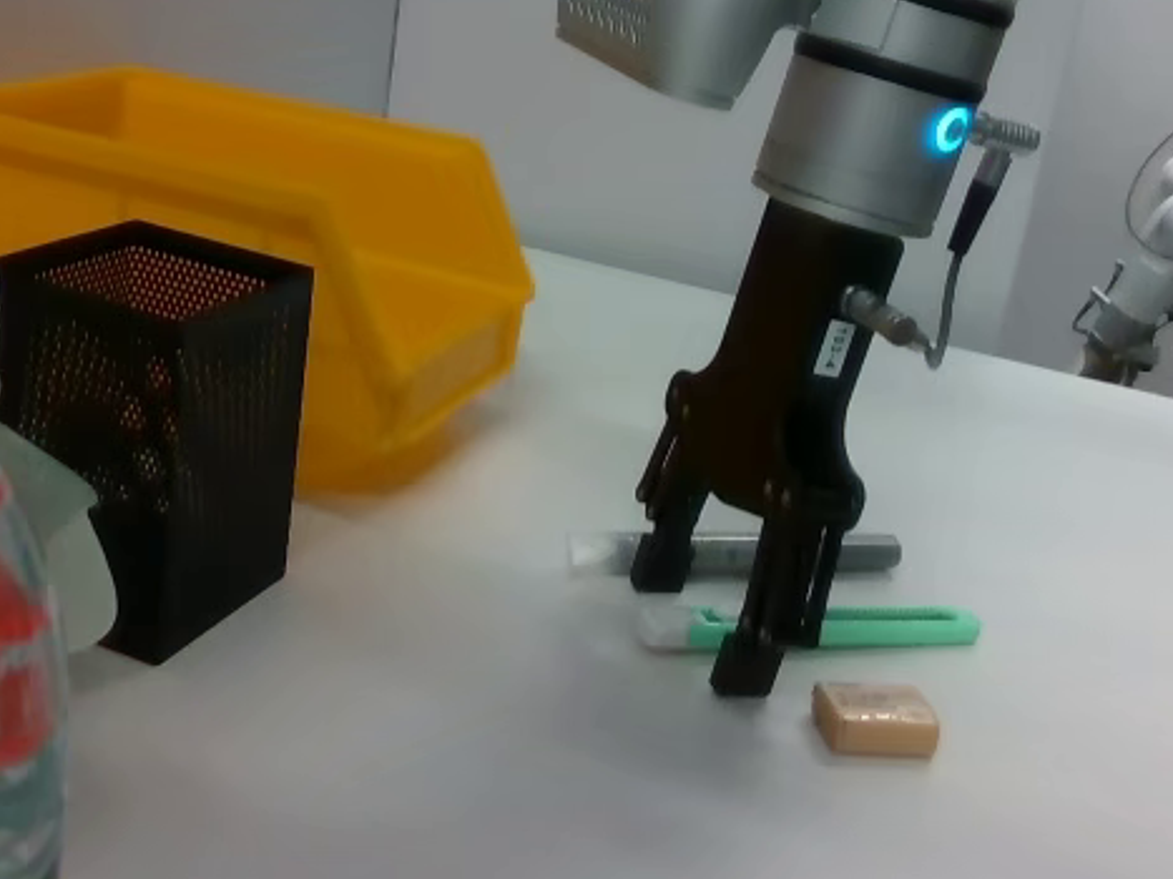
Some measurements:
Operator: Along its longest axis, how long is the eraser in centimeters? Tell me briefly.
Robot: It measures roughly 3.6 centimetres.
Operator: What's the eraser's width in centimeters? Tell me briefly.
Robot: It measures about 2.1 centimetres.
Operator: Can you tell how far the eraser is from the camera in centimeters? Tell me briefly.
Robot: It's about 45.3 centimetres away.
